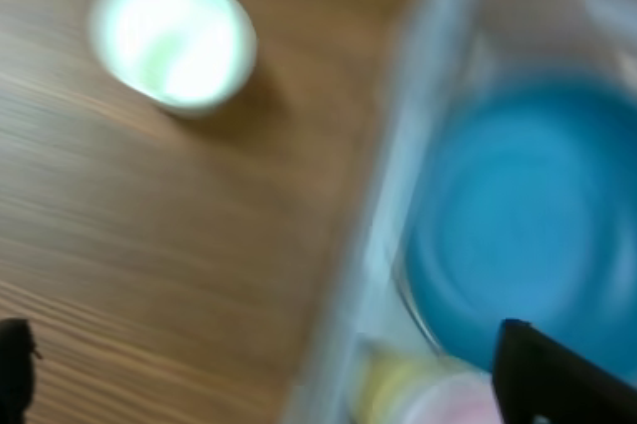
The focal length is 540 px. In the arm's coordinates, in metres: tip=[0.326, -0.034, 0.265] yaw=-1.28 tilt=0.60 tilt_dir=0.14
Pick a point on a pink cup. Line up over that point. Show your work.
Pink cup: at (449, 411)
Where the gripper would land: (221, 258)
Offset right in the image: about 0.100 m
Offset up in the image: about -0.060 m
Image right, in the arm's axes = (cos(yaw), sin(yaw)) = (cos(-1.28), sin(-1.28)) = (0.287, -0.958)
Image up, in the arm's axes = (-sin(yaw), cos(yaw)) = (0.958, 0.287)
Move = offset right * image right + offset up * image up = 0.100 * (0.287, -0.958) + (-0.060) * (0.958, 0.287) = (-0.029, -0.113) m
New position = tip + move = (0.326, -0.034) + (-0.029, -0.113) = (0.297, -0.147) m
Distance to move = sqrt((-0.029)^2 + (-0.113)^2) = 0.117 m
Lined up before moving (within 0.02 m)? 0.117 >= 0.02, so no
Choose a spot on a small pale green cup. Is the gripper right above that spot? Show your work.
Small pale green cup: at (170, 37)
Where the gripper would land: (221, 258)
Offset right in the image: about -0.035 m
Offset up in the image: about 0.127 m
Image right, in the arm's axes = (cos(yaw), sin(yaw)) = (cos(-1.28), sin(-1.28)) = (0.287, -0.958)
Image up, in the arm's axes = (-sin(yaw), cos(yaw)) = (0.958, 0.287)
Move = offset right * image right + offset up * image up = -0.035 * (0.287, -0.958) + 0.127 * (0.958, 0.287) = (0.112, 0.070) m
New position = tip + move = (0.326, -0.034) + (0.112, 0.070) = (0.438, 0.036) m
Distance to move = sqrt(0.112^2 + 0.070^2) = 0.132 m
Lined up (within 0.02 m)? 0.132 >= 0.02, so no
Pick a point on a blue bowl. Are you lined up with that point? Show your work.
Blue bowl: at (559, 228)
Where the gripper would land: (221, 258)
Offset right in the image: about 0.233 m
Offset up in the image: about 0.023 m
Image right, in the arm's axes = (cos(yaw), sin(yaw)) = (cos(-1.28), sin(-1.28)) = (0.287, -0.958)
Image up, in the arm's axes = (-sin(yaw), cos(yaw)) = (0.958, 0.287)
Move = offset right * image right + offset up * image up = 0.233 * (0.287, -0.958) + 0.023 * (0.958, 0.287) = (0.089, -0.217) m
New position = tip + move = (0.326, -0.034) + (0.089, -0.217) = (0.415, -0.251) m
Distance to move = sqrt(0.089^2 + (-0.217)^2) = 0.235 m
Lined up (within 0.02 m)? 0.235 >= 0.02, so no
